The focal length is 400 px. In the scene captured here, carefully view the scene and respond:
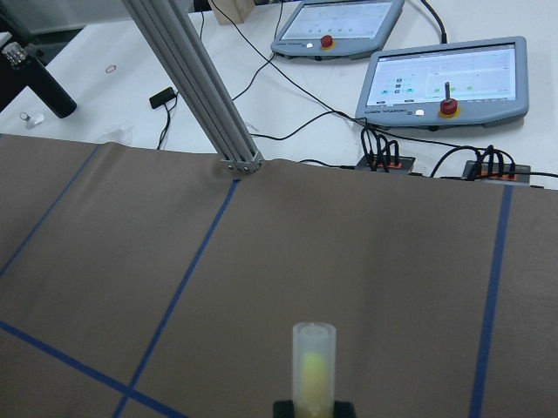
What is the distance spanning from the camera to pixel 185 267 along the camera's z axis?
0.614 metres

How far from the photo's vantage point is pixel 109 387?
53.6 centimetres

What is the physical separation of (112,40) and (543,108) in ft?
4.569

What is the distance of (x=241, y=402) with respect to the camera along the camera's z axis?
469mm

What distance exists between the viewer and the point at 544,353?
0.402 m

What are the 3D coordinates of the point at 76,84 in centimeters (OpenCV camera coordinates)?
(-68.6, -41.6, 135.9)

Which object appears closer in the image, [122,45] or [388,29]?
[388,29]

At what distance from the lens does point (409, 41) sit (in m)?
0.915

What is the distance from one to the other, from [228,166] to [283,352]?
338 mm

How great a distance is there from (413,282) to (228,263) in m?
0.259

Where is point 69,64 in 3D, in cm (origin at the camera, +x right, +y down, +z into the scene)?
(-77.3, -53.0, 147.9)

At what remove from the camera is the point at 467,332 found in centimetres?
43.6

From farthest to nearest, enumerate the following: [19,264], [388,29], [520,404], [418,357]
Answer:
[388,29] → [19,264] → [418,357] → [520,404]

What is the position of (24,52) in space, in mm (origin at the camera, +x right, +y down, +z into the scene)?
(-709, -433, 1117)

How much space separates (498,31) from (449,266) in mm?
628

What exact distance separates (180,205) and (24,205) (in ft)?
1.323

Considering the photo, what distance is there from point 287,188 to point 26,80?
3.104 ft

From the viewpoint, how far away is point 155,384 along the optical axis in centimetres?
51.8

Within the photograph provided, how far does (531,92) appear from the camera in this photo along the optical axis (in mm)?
722

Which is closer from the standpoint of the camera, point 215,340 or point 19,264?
point 215,340

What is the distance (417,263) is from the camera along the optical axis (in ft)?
1.636

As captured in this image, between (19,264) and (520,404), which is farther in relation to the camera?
(19,264)

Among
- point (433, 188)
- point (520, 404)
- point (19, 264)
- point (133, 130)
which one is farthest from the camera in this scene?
point (133, 130)
